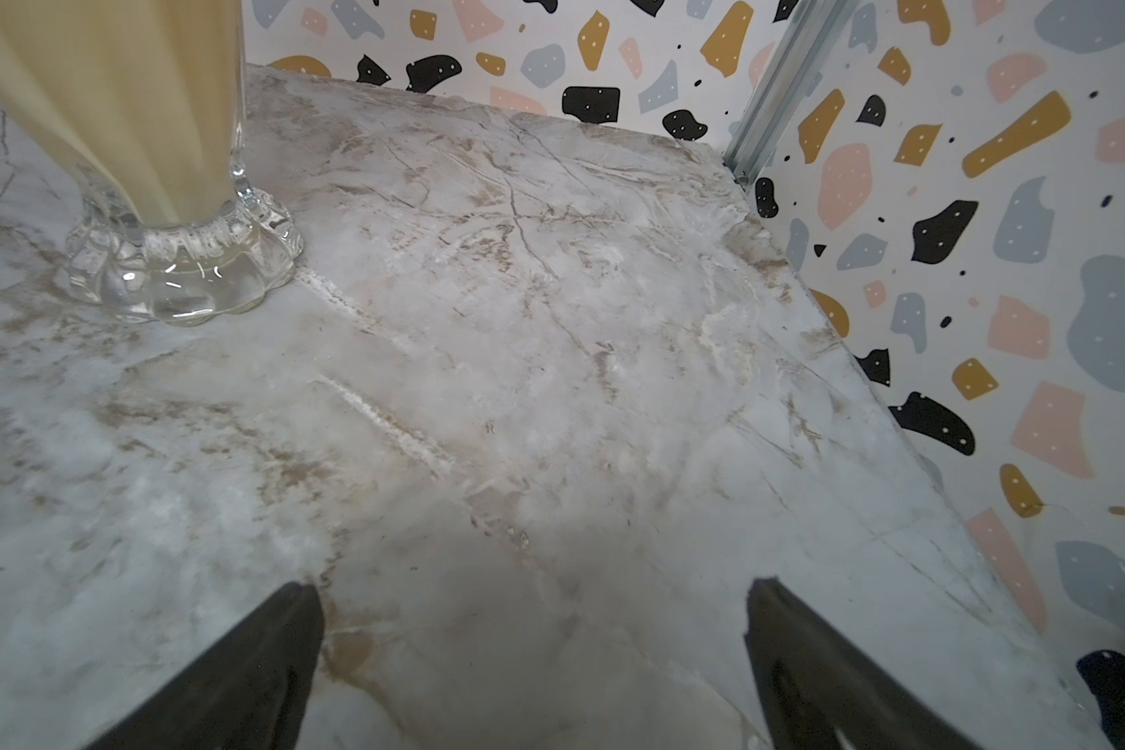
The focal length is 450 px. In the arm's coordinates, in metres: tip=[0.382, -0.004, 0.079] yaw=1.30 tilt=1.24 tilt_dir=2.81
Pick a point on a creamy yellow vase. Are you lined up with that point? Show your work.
Creamy yellow vase: at (96, 39)
Spot straight below the gripper: (497, 671)
Error right in the image ≈ -0.134 m
Error up in the image ≈ 0.113 m
Image right, in the arm's axes = (cos(yaw), sin(yaw)) = (cos(1.30), sin(1.30)) = (0.267, 0.964)
Image up, in the arm's axes = (-sin(yaw), cos(yaw)) = (-0.964, 0.267)
Move = error right × image right + error up × image up = -0.134 × (0.267, 0.964) + 0.113 × (-0.964, 0.267) = (-0.145, -0.099) m
New position = tip + move = (0.382, -0.004) + (-0.145, -0.099) = (0.237, -0.103) m
Length of the move = √((-0.145)² + (-0.099)²) = 0.176 m
Lined up (within 0.02 m)? 0.176 ≥ 0.02, so no
